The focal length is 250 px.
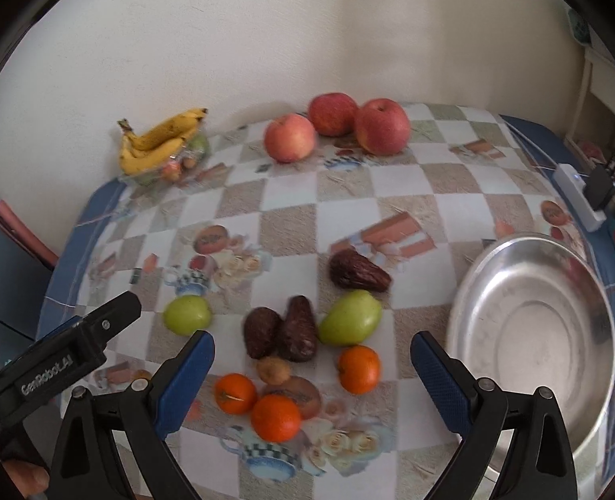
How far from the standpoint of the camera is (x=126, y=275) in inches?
11.69

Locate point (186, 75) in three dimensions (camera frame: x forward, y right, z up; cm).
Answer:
(34.1, -23.1, 34.0)

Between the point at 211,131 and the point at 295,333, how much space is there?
1.513 ft

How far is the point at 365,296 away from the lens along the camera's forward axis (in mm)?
181

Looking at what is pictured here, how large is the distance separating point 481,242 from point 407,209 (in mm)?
89

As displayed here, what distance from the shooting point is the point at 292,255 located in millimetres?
251

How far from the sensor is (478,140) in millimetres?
299

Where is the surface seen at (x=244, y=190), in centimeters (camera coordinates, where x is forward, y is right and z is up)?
(31.9, -8.5, 8.2)

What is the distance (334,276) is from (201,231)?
0.630 feet

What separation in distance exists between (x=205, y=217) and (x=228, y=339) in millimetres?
171

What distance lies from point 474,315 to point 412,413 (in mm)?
100

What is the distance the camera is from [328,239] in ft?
0.819

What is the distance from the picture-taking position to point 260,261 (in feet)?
0.839

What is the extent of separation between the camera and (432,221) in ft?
0.757

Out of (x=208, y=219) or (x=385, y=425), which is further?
(x=208, y=219)

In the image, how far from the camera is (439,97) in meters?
0.354

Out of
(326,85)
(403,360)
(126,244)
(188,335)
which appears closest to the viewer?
(403,360)

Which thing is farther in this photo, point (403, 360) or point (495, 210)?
point (495, 210)

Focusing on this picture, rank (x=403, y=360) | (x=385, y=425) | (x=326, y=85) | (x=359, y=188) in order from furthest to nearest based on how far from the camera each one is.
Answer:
(x=326, y=85) → (x=359, y=188) → (x=403, y=360) → (x=385, y=425)

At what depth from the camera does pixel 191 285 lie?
0.261m

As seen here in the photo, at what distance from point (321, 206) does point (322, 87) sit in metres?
0.272

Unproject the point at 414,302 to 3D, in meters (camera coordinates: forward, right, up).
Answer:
(0.199, 0.094, -0.046)

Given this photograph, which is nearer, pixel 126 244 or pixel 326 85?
pixel 126 244
